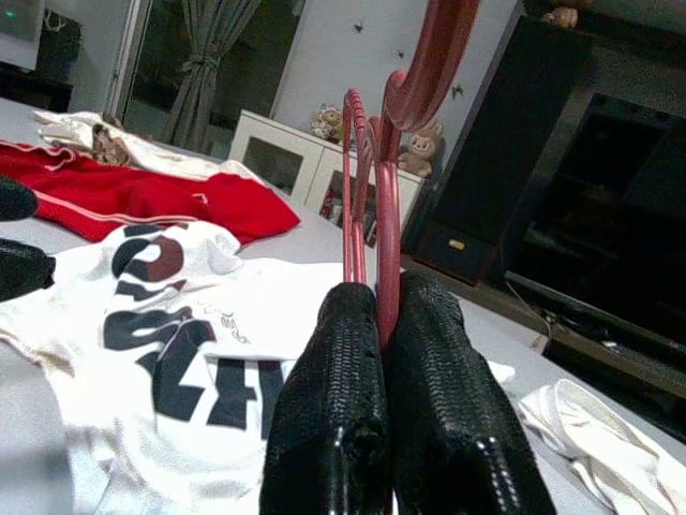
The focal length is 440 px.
(1) From the camera's point of view, is the spot at (244, 438) or the spot at (215, 250) farther away?
Solution: Farther: the spot at (215, 250)
(2) From the camera's point of view, is the spot at (77, 215) or the spot at (29, 456) farther away?
Solution: Farther: the spot at (77, 215)
(3) From the camera's point of view, is the spot at (118, 254) or the spot at (26, 387) farther away?
Solution: Farther: the spot at (118, 254)
(4) Estimate the camera's range to the spot at (90, 464).
Solution: Estimated at 22.1 centimetres.
(5) What is the distance between the spot at (77, 215) and the spot at (29, 456), measured point to point?
Solution: Somewhere around 36.0 centimetres.
